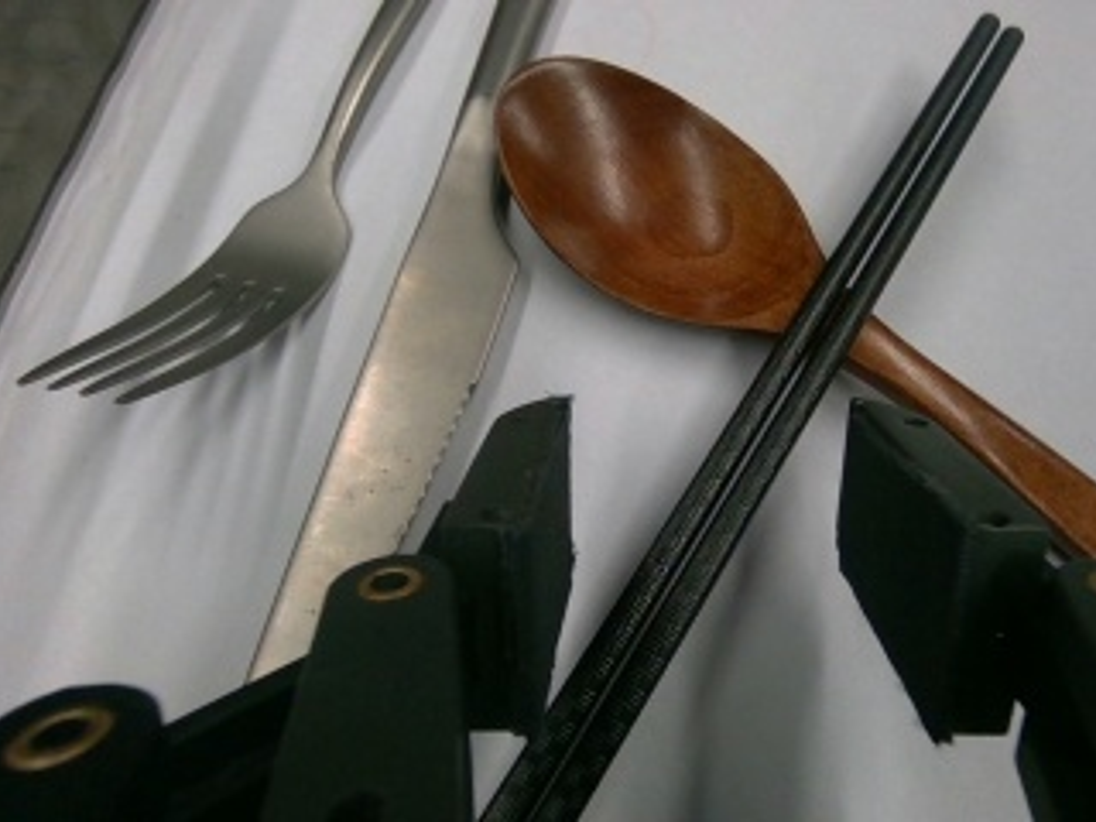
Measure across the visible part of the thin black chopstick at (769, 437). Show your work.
Actual size ≈ 1.0 cm
Edge pixels: (735, 416), (790, 450)
Size in the image = √((790 − 735)² + (450 − 416)²) = 65 px
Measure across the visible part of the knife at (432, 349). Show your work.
Actual size ≈ 2.0 cm
Edge pixels: (379, 330), (482, 368)
Size in the image = √((482 − 379)² + (368 − 330)²) = 110 px
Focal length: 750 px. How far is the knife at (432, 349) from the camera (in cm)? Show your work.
Depth = focal length × actual size / size in the image = 750 × 2.0 / 110 = 13.6 cm
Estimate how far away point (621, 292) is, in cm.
12.9
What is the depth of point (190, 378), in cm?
13.3
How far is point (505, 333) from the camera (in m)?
0.14
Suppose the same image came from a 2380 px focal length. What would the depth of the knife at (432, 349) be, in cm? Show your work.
Depth = focal length × actual size / size in the image = 2380 × 2.0 / 110 = 43.3 cm
